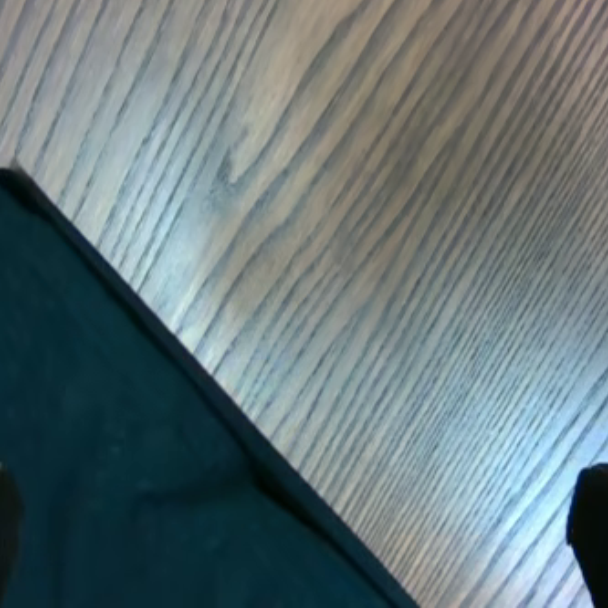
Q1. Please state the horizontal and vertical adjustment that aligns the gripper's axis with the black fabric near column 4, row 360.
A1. left 11.5 cm, down 5.5 cm

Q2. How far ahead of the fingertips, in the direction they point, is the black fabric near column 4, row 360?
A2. 12.5 cm

